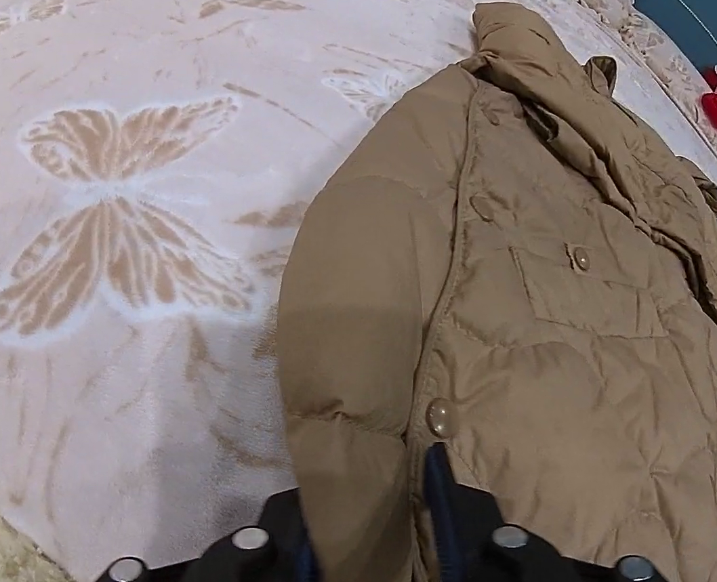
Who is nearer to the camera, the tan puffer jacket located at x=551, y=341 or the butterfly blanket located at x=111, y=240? the butterfly blanket
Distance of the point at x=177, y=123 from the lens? 6.3 inches
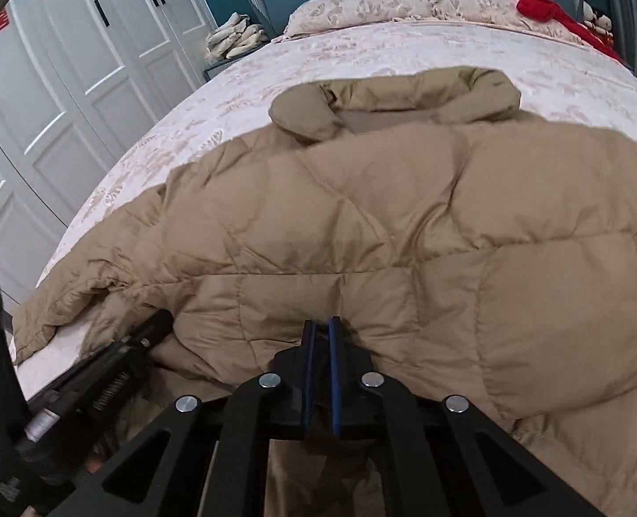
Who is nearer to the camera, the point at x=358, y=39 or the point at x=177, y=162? the point at x=177, y=162
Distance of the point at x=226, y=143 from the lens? 10.4 inches
